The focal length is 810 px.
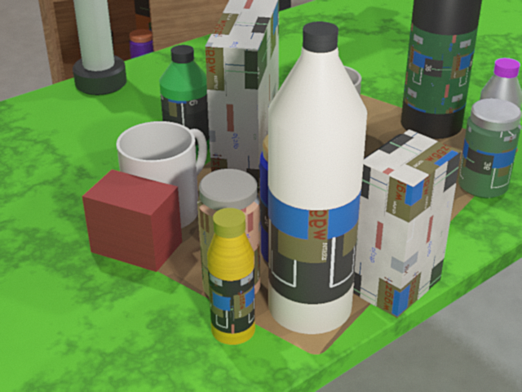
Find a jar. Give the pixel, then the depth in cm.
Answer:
(489, 148), 97.1 cm

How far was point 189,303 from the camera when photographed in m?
0.86

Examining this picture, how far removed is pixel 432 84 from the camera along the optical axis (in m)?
1.09

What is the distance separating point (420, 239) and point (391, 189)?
0.07m

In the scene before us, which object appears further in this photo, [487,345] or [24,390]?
[487,345]

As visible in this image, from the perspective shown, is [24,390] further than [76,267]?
No

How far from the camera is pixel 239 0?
1036 millimetres

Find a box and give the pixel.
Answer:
[241,83]

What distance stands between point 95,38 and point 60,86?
11.1 cm

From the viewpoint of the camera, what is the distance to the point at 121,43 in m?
2.57

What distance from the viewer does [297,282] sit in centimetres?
79.0

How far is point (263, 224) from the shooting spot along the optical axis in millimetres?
889

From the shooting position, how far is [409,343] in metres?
1.91

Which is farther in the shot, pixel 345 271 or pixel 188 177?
pixel 188 177

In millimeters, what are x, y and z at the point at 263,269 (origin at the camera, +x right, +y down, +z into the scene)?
(3, 82, 908)

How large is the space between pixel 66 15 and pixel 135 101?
1.36 meters

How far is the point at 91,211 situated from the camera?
35.30 inches

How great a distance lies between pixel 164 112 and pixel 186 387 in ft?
1.42

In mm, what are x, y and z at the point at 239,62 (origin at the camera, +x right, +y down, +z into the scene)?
(-25, -152, 929)
